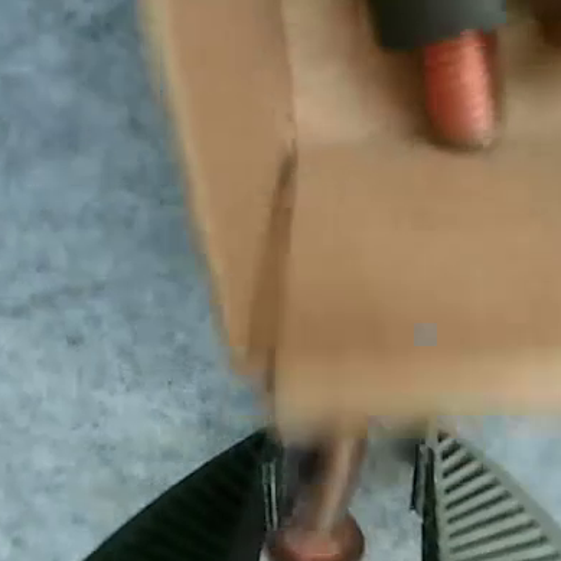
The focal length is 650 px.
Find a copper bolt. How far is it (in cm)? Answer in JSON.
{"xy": [460, 65], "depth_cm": 8.1}
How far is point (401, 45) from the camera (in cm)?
7.9
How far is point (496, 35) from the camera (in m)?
0.08
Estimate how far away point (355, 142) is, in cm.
9.6
